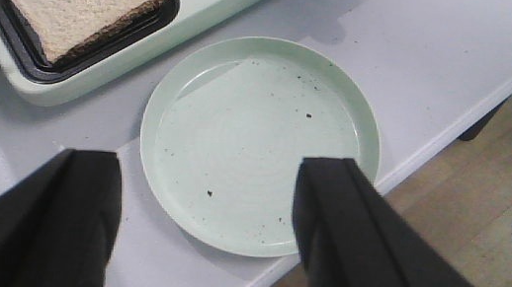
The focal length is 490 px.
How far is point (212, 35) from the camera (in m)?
0.458
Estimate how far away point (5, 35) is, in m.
0.392
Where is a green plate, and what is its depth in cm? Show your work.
Pixel: (251, 105)
Opposite edges: (172, 217), (336, 66)
Span in pixels = √((336 − 172)² + (217 − 66)²) = 223 px
Actual span ≈ 18.4 cm
Distance from the camera = focal length × actual span / span in pixels = 490 × 18.4 / 223 = 40.4 cm
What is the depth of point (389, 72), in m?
0.432
